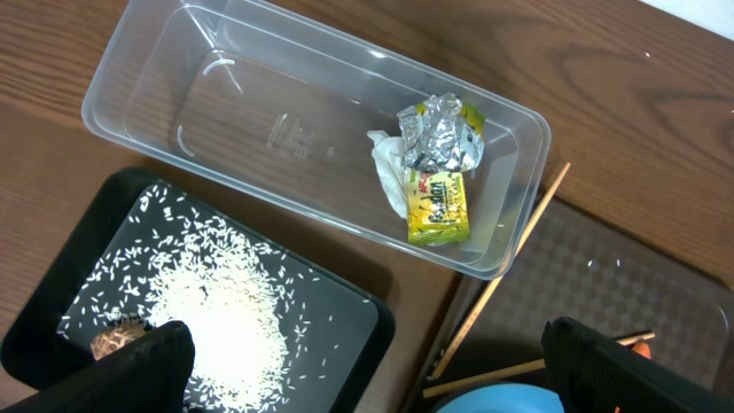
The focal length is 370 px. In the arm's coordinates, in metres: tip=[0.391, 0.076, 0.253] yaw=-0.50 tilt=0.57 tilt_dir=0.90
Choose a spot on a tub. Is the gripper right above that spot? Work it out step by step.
Tub: at (173, 69)
Going straight down, the gripper lands at: (338, 273)
Gap right in the picture ≈ -0.147 m
Gap up in the picture ≈ 0.175 m
Picture right, in the arm's axes = (cos(yaw), sin(yaw)) = (cos(-0.50), sin(-0.50)) = (0.878, -0.479)
Picture up, in the arm's axes = (-sin(yaw), cos(yaw)) = (0.479, 0.878)
Move = gap right × picture right + gap up × picture up = -0.147 × (0.878, -0.479) + 0.175 × (0.479, 0.878) = (-0.045, 0.224) m
Goal = tip + move = (0.391, 0.076) + (-0.045, 0.224) = (0.346, 0.300) m
Distance to move = √((-0.045)² + 0.224²) = 0.228 m
Lined up (within 0.02 m)? 0.228 ≥ 0.02, so no
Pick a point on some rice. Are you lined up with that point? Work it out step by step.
Rice: at (219, 310)
Going straight down, the gripper lands at: (338, 273)
Gap right in the picture ≈ -0.105 m
Gap up in the picture ≈ -0.035 m
Picture right, in the arm's axes = (cos(yaw), sin(yaw)) = (cos(-0.50), sin(-0.50)) = (0.878, -0.479)
Picture up, in the arm's axes = (-sin(yaw), cos(yaw)) = (0.479, 0.878)
Move = gap right × picture right + gap up × picture up = -0.105 × (0.878, -0.479) + (-0.035) × (0.479, 0.878) = (-0.109, 0.020) m
Goal = tip + move = (0.391, 0.076) + (-0.109, 0.020) = (0.282, 0.096) m
Distance to move = √((-0.109)² + 0.020²) = 0.111 m
Lined up (within 0.02 m)? 0.111 ≥ 0.02, so no
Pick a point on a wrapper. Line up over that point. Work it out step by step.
Wrapper: at (438, 185)
Going straight down, the gripper lands at: (338, 273)
Gap right in the picture ≈ 0.086 m
Gap up in the picture ≈ 0.079 m
Picture right, in the arm's axes = (cos(yaw), sin(yaw)) = (cos(-0.50), sin(-0.50)) = (0.878, -0.479)
Picture up, in the arm's axes = (-sin(yaw), cos(yaw)) = (0.479, 0.878)
Move = gap right × picture right + gap up × picture up = 0.086 × (0.878, -0.479) + 0.079 × (0.479, 0.878) = (0.113, 0.028) m
Goal = tip + move = (0.391, 0.076) + (0.113, 0.028) = (0.504, 0.104) m
Distance to move = √(0.113² + 0.028²) = 0.116 m
Lined up before the move (within 0.02 m)? 0.116 ≥ 0.02, so no
